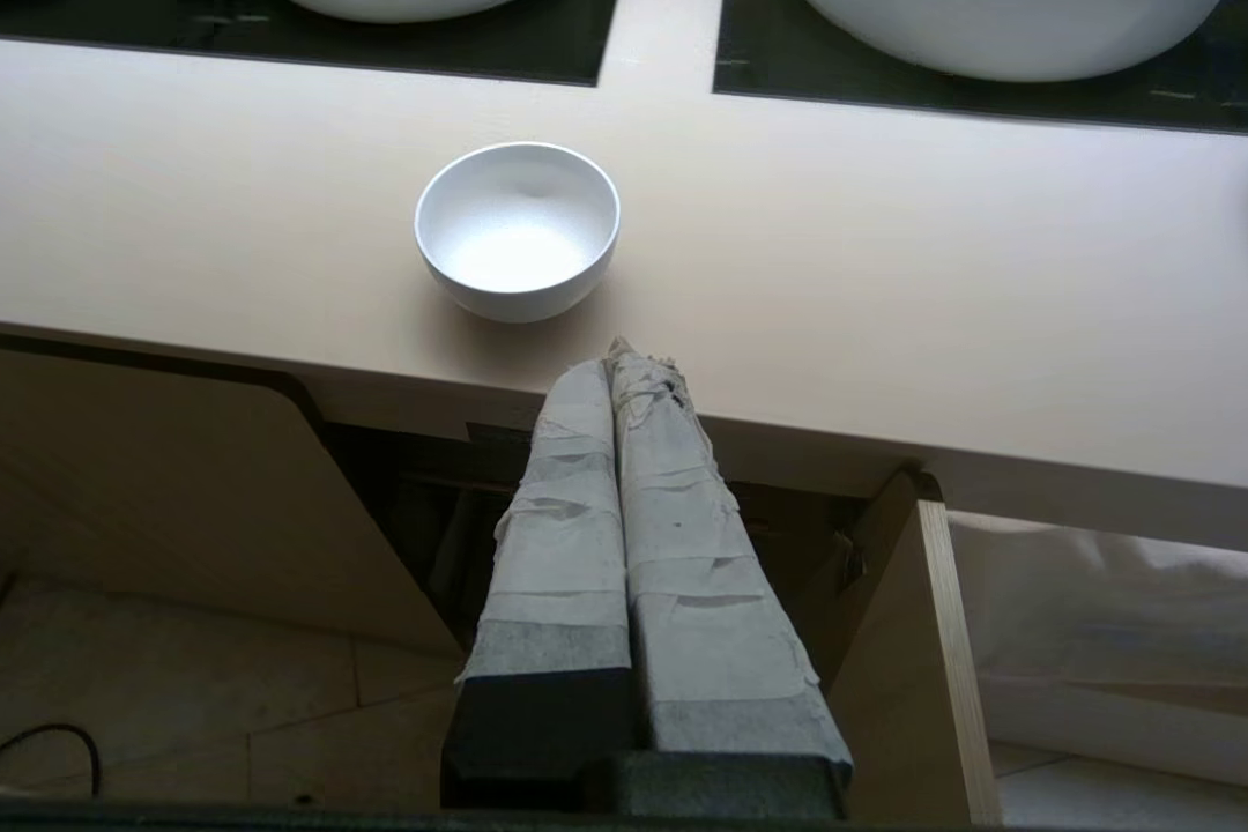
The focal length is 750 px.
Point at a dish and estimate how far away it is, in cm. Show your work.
Pixel: (518, 229)
Opposite edges: (420, 252), (620, 212)
Size in the image = sqrt((620 - 420)^2 + (252 - 212)^2) = 204 px
Actual size ≈ 11.3 cm
Depth = focal length * actual size / size in the image = 750 * 11.3 / 204 = 41.5 cm
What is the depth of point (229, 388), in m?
0.485
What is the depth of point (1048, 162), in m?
0.500
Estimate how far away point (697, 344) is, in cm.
43.8
